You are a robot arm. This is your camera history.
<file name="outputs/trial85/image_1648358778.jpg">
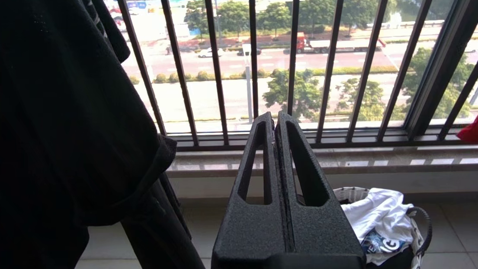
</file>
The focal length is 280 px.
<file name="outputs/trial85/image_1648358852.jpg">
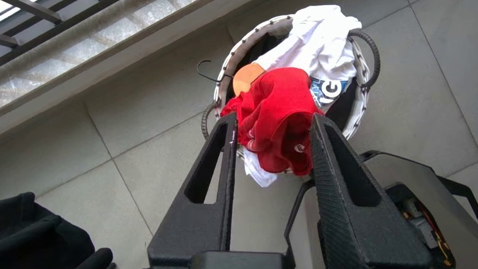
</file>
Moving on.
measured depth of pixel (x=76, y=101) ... 108.6 cm
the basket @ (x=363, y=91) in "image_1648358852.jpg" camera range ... 67.2 cm
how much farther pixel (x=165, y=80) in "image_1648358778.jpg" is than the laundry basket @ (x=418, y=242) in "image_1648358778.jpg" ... 25.2 cm
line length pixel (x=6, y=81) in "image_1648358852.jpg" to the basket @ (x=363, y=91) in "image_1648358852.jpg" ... 97.7 cm
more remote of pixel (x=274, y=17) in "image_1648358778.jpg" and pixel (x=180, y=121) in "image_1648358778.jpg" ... Pixel (x=180, y=121) in "image_1648358778.jpg"
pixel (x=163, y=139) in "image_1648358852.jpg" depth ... 109.2 cm
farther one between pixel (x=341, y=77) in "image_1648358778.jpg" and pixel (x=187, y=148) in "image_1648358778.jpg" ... Pixel (x=187, y=148) in "image_1648358778.jpg"
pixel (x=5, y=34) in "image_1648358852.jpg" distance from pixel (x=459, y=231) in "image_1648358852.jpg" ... 132.2 cm
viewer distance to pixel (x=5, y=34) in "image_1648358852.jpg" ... 74.0 cm
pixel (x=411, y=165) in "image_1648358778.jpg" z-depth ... 113.0 cm
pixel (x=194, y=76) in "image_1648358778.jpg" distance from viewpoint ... 107.1 cm
